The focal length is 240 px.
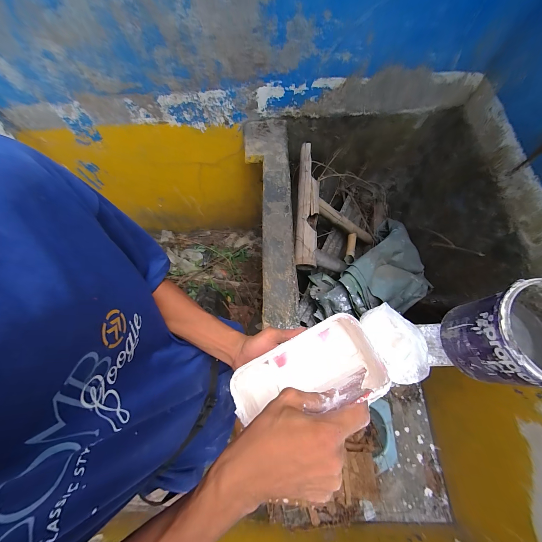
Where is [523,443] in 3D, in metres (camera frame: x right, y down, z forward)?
(0.705, 0.482, 0.668)

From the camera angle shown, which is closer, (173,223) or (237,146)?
(237,146)

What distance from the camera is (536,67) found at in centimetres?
60.2

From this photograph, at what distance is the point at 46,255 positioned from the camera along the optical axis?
0.191 metres

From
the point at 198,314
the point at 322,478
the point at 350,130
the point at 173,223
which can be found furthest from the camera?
the point at 173,223

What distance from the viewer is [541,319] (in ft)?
1.618

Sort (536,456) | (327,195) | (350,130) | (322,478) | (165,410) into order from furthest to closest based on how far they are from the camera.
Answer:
1. (327,195)
2. (350,130)
3. (536,456)
4. (165,410)
5. (322,478)

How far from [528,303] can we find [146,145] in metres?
1.315

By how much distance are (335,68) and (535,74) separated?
0.505m

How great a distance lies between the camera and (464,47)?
68.3cm

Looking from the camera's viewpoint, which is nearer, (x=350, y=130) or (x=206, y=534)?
(x=206, y=534)

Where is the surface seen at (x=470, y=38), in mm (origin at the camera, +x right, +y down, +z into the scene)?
(555, -645, 664)

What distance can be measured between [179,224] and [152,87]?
0.825 metres

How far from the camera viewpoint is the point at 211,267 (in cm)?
143.7

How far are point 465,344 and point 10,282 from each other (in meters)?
0.682

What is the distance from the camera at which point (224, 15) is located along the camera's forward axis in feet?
1.993

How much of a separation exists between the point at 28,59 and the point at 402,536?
2.011m

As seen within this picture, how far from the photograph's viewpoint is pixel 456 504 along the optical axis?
93.6 centimetres

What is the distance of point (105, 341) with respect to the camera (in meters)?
0.242

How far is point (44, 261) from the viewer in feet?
0.622

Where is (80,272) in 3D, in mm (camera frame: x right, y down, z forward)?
(-173, 1, 217)

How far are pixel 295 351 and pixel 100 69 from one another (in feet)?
3.178
